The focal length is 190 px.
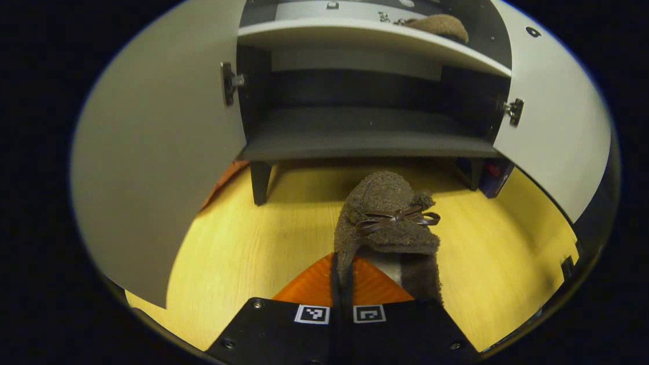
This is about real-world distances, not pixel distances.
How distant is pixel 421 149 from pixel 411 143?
0.066 feet

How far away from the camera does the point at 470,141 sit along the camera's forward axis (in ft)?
0.861

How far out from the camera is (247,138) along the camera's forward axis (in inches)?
9.43

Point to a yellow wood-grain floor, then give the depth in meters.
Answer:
(249, 251), 0.236 meters

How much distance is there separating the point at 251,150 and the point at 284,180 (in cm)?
15.0

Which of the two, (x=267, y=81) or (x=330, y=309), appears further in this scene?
(x=267, y=81)

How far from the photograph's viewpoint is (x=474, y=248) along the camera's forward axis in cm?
20.6

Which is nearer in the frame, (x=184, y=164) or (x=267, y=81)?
(x=184, y=164)

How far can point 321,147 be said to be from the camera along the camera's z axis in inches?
9.09

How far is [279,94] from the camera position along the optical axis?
421 mm

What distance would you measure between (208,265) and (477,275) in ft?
1.301

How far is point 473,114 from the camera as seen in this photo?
0.295m

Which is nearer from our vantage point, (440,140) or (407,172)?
(440,140)

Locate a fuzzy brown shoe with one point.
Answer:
(390, 210)

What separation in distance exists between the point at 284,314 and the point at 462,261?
0.875ft

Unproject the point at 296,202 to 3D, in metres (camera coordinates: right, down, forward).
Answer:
(-0.049, 0.039, 0.319)

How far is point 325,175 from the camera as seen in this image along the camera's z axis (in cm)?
37.9

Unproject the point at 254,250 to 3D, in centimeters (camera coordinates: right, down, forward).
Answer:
(-10.2, 11.1, 23.7)

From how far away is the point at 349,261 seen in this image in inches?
4.83

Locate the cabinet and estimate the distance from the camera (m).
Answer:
[371, 141], 0.245 m
